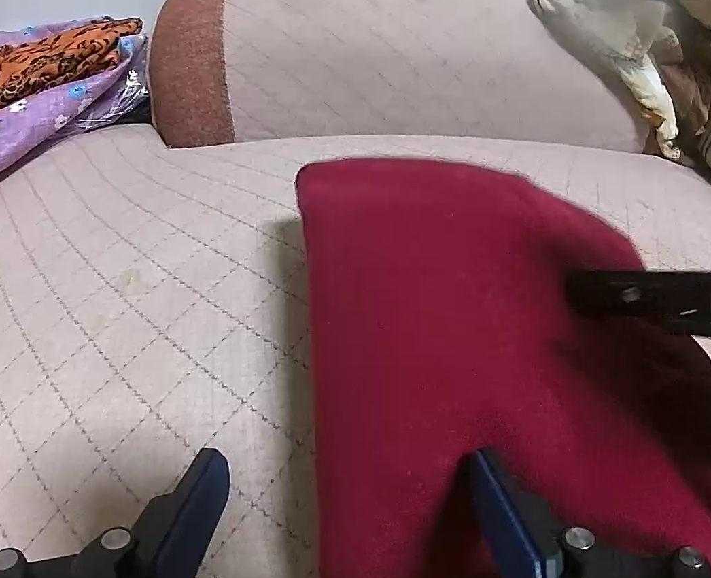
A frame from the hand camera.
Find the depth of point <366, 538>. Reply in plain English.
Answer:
From where the picture was taken, point <366, 538> is about 10.0 cm away.
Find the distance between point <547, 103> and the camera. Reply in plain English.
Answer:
In camera coordinates, point <547, 103> has a depth of 48.1 cm.
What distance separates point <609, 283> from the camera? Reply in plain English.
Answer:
The distance from the camera to point <609, 283> is 14.3 cm.
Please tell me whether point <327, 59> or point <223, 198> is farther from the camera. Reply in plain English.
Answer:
Given point <327, 59> and point <223, 198>, the farther one from the lens is point <327, 59>.
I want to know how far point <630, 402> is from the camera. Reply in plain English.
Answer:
The depth at point <630, 402> is 13.0 cm.
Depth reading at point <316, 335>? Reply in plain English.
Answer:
The camera is separated from point <316, 335> by 15.5 cm.
